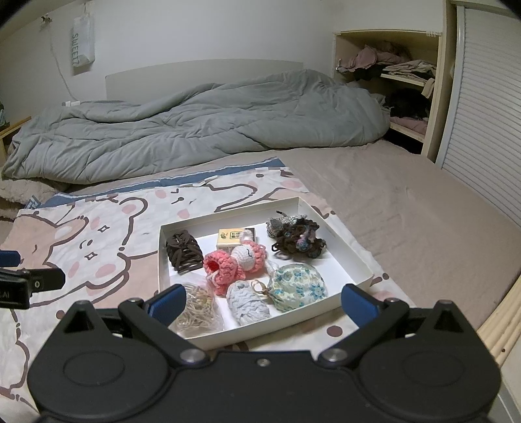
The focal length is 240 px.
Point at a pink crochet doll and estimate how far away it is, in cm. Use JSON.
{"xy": [225, 267], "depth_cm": 35.7}
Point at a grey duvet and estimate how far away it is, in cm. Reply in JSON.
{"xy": [93, 141], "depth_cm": 75.8}
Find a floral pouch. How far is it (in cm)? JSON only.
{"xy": [295, 285], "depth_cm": 36.6}
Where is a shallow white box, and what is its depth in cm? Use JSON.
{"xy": [339, 265], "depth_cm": 44.0}
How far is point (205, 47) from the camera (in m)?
1.06
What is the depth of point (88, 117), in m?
0.82
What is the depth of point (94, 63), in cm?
85.8
